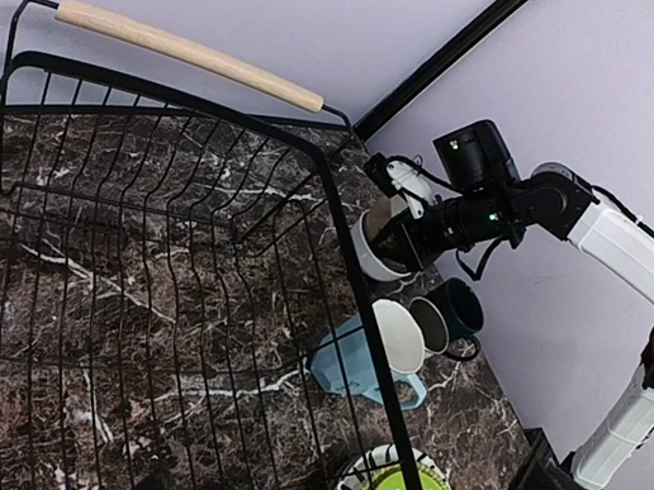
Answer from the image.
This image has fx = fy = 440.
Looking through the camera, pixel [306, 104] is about 38.4cm away.
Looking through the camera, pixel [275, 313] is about 49.1cm away.
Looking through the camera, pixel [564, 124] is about 66.6cm away.
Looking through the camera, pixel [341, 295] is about 57.9cm away.
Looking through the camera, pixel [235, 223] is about 52.4cm away.
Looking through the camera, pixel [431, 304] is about 55.0cm away.
